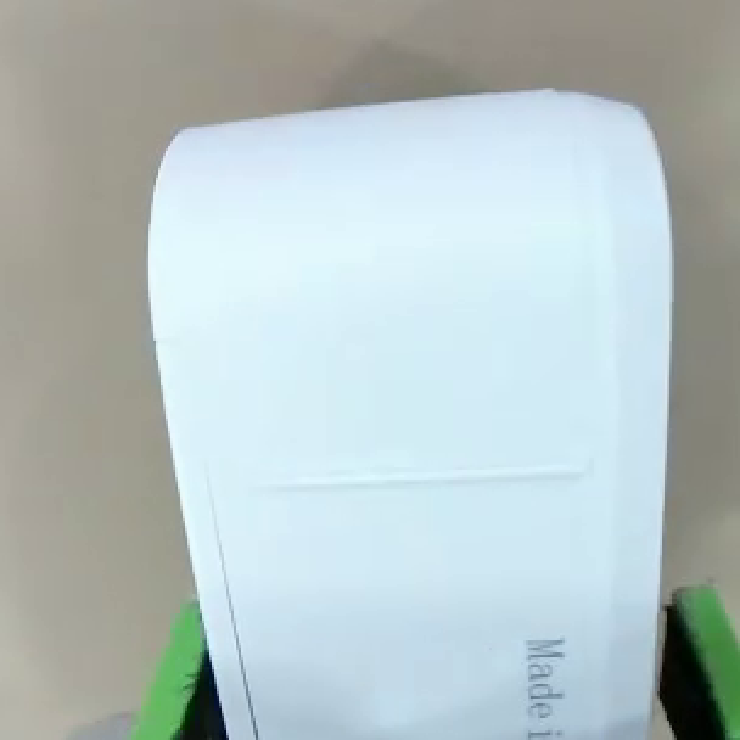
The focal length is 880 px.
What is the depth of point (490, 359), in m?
0.08
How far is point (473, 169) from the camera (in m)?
0.08
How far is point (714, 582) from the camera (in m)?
0.17
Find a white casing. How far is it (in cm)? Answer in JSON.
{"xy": [412, 295], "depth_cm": 7.8}
